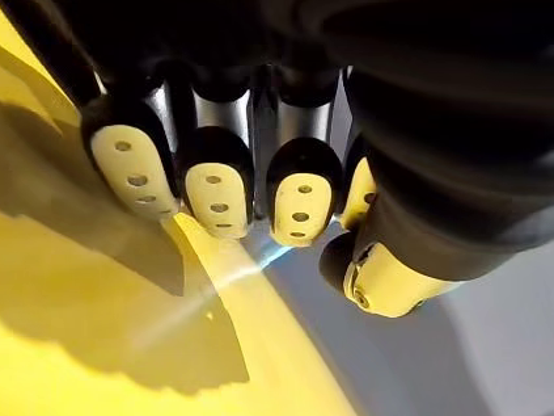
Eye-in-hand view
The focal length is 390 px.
Given 20 centimeters, is the point at (114, 200) nearer the camera than that?
(A) No
(B) Yes

B

For the log: distance between the point at (210, 327) and the point at (70, 319)?
(A) 4 centimeters
(B) 8 centimeters
(C) 11 centimeters
(D) 6 centimeters

B

closer one? the point at (54, 198) / the point at (210, 327)
(A) the point at (54, 198)
(B) the point at (210, 327)

A

how far away is the point at (248, 124) from the camera in this shot
(A) 22 centimeters
(B) 6 centimeters
(C) 12 centimeters

C

How far is the point at (248, 124) located from the point at (54, 198)?
(A) 8 centimeters
(B) 5 centimeters

B

Now find how far the point at (122, 345) is from the point at (415, 277).
(A) 7 centimeters
(B) 4 centimeters
(C) 19 centimeters
(D) 12 centimeters

A

How far off is the point at (415, 277) from whoever took this picture?
(A) 13 centimeters
(B) 25 centimeters
(C) 9 centimeters
(D) 18 centimeters

C

